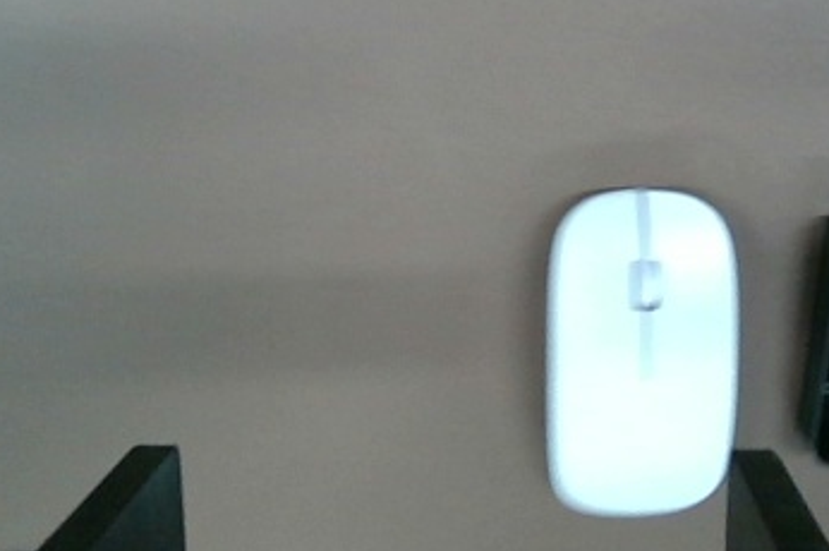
Operator: How far forward until the jaws are level with the mouse? (Unit: cm) No need to be exact. Just the number.
Robot: 13
Operator: Figure out whether the mouse lies left or right of the hand.
Robot: right
